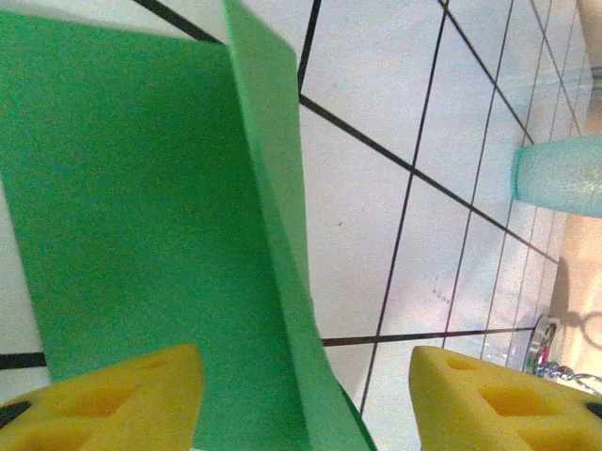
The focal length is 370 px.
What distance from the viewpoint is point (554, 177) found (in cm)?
31.9

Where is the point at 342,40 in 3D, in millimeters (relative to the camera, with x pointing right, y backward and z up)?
(19, -161, 81)

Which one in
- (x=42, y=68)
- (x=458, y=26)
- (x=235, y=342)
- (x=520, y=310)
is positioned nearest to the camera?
(x=42, y=68)

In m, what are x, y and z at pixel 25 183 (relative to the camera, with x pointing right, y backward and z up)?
(-0.065, -0.088, 0.011)

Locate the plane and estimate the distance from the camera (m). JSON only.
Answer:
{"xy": [142, 208], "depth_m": 0.106}

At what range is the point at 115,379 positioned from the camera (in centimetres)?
7.2

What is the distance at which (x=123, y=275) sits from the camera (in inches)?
4.15

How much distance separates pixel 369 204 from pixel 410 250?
5.6cm

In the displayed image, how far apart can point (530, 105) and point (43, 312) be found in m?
0.426

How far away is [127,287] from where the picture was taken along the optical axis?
10.6cm

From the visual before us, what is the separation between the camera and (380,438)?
231 mm

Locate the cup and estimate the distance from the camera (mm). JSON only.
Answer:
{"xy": [563, 173], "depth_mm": 314}

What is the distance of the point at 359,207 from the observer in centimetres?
18.5

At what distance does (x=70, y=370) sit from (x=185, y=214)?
0.173 feet

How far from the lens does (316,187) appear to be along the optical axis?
160 mm

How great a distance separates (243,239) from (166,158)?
0.126ft

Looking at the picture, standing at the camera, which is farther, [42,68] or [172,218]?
[172,218]

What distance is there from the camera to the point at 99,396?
0.233ft

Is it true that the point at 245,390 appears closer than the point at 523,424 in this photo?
No
